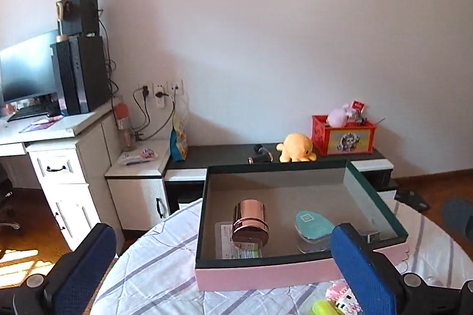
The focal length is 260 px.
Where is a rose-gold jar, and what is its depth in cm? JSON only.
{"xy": [250, 220], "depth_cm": 30.2}
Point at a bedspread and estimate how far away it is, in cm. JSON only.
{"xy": [159, 306], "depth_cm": 26.2}
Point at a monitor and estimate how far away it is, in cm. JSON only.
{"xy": [29, 70], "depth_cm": 114.8}
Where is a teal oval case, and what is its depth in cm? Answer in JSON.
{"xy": [313, 224], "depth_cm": 33.4}
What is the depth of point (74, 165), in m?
0.957
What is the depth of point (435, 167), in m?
1.552
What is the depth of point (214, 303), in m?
0.270
